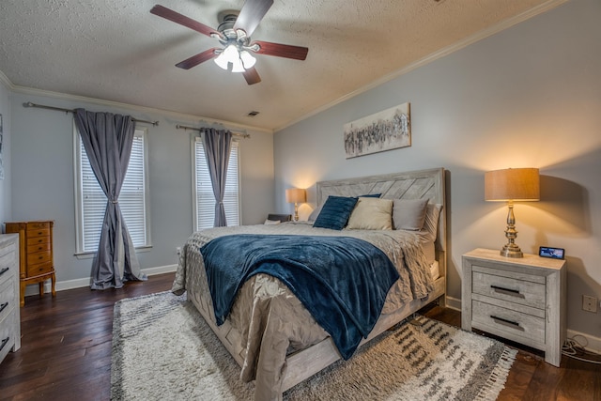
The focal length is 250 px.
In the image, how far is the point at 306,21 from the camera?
2154 mm

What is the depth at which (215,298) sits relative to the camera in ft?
5.95

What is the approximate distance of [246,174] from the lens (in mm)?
4992

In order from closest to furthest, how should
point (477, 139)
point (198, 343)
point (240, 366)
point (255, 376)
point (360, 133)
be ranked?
point (255, 376) → point (240, 366) → point (198, 343) → point (477, 139) → point (360, 133)

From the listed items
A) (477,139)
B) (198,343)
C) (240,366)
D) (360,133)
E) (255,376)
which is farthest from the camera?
(360,133)

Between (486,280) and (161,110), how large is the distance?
475 cm

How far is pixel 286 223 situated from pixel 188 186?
2.05m

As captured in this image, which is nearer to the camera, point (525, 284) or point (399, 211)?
point (525, 284)

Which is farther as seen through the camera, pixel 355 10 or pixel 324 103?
pixel 324 103

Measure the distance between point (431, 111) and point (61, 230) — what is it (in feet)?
16.1

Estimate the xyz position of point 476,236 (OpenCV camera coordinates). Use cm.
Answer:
(169, 34, 240)

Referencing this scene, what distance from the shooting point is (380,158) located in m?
3.27

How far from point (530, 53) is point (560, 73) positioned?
0.30m

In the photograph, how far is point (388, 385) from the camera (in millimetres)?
1470

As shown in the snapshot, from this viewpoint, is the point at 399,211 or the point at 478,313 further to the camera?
the point at 399,211

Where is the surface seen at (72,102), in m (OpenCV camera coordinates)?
(-3.16, -1.36, 3.48)

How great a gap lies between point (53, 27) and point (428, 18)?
3.18 m

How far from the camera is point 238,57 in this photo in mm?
2139

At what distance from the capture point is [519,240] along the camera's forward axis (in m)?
2.15

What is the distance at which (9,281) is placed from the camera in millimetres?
1826

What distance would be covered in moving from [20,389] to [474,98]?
408cm

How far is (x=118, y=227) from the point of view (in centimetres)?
360

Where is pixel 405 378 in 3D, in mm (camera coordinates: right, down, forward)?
(636, 1083, 1522)
